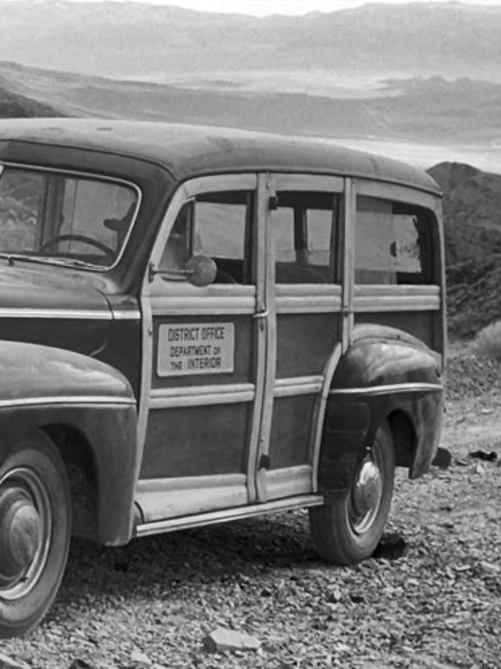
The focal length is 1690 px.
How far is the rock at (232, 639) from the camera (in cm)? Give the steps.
Edges: (202, 641), (261, 641)
Real size ~ 22.5 cm
Apparent size = 261 - 202 = 59 px
Depth = focal length * real size / apparent size = 1690 * 22.5 / 59 = 644.5 cm
